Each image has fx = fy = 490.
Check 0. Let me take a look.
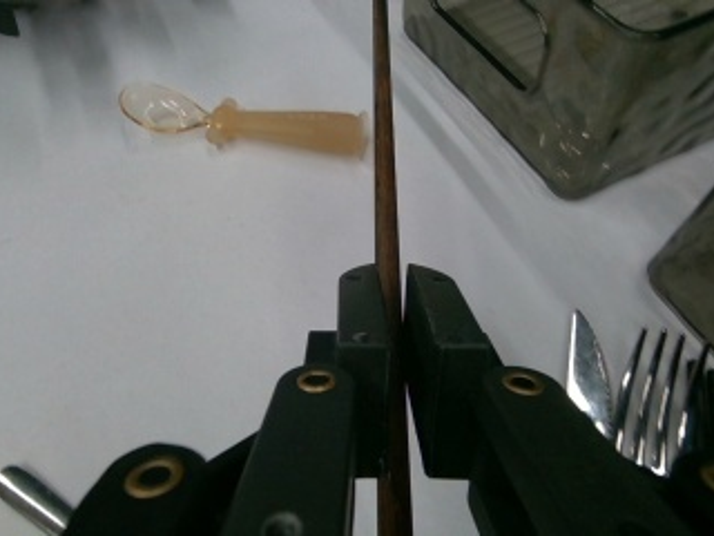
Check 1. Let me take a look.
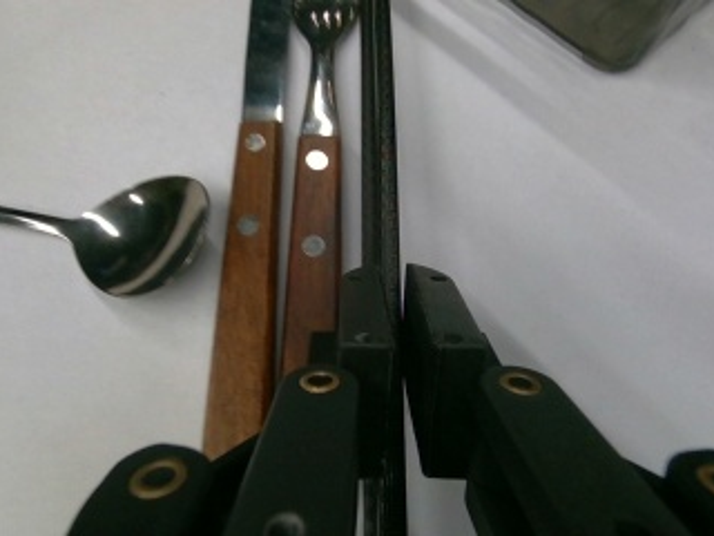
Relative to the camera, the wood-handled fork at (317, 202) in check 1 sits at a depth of 134 mm.
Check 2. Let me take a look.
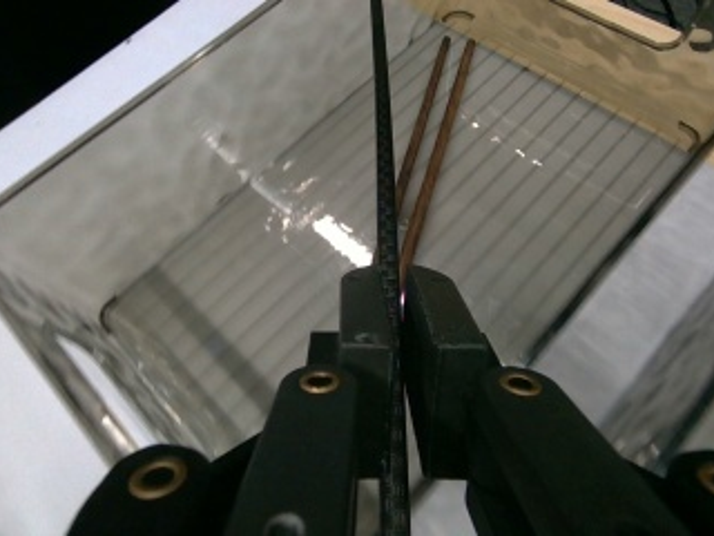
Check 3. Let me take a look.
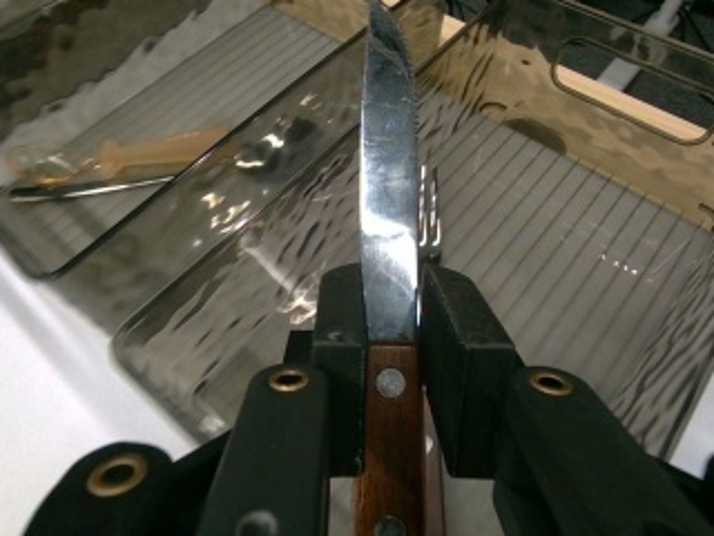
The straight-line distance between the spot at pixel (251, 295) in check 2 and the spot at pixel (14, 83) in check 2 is 272 mm.
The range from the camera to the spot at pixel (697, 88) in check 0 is 173 mm.
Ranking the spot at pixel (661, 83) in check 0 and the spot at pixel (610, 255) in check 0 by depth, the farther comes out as the spot at pixel (610, 255) in check 0.
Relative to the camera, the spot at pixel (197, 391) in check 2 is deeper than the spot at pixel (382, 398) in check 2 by 123 mm.
